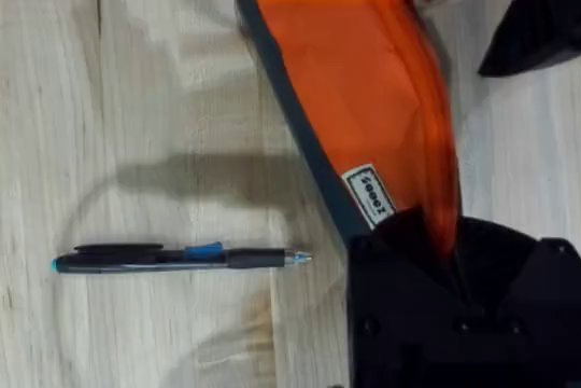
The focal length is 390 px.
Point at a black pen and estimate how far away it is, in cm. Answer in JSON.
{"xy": [103, 258], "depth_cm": 22.5}
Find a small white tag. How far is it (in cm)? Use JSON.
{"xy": [364, 183], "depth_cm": 20.9}
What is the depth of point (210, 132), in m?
0.244
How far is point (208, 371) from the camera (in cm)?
24.0
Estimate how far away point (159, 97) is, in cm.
23.9
